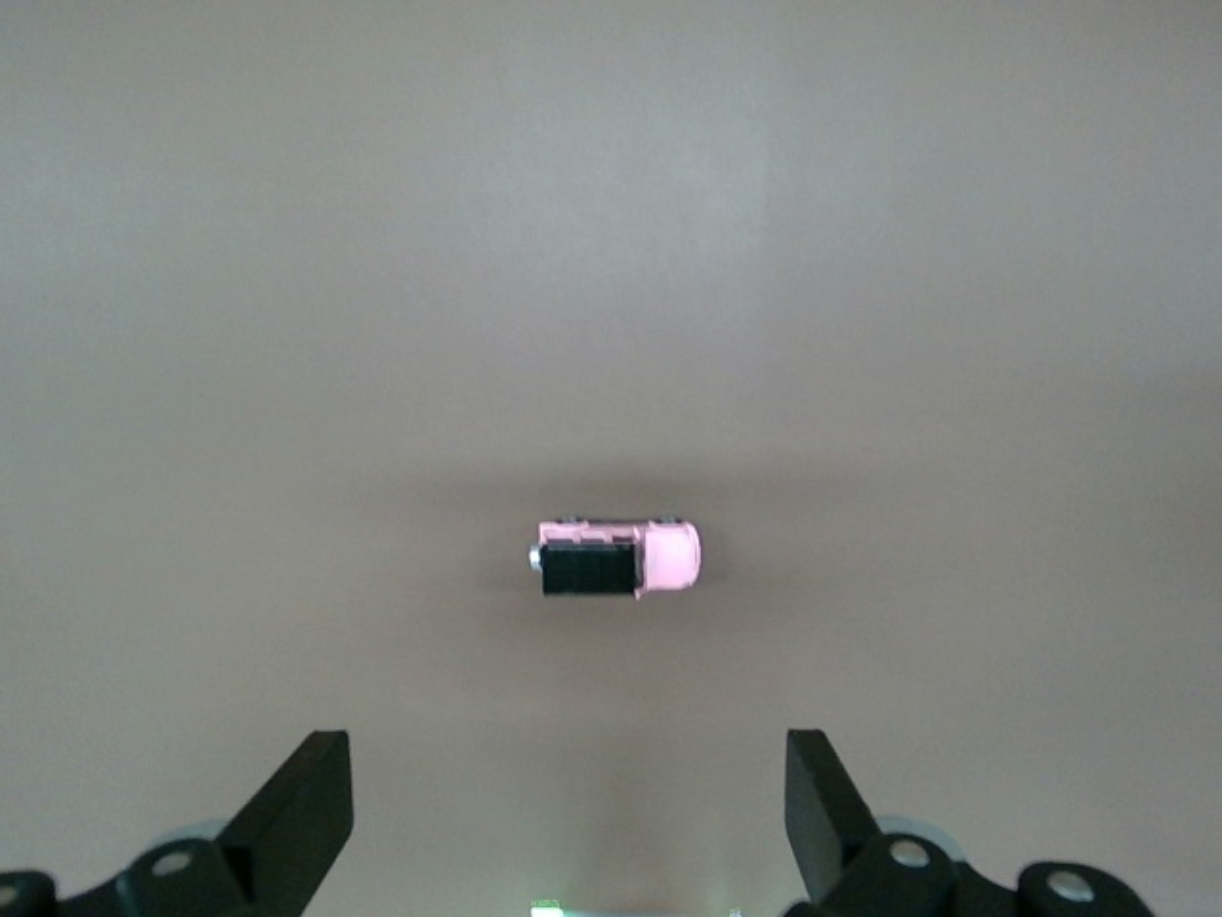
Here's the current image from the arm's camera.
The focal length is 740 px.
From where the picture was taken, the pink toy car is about 55.7 centimetres away.
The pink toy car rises 4.8 centimetres from the work surface.
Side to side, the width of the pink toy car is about 5.5 centimetres.
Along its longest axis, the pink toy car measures 13.2 centimetres.
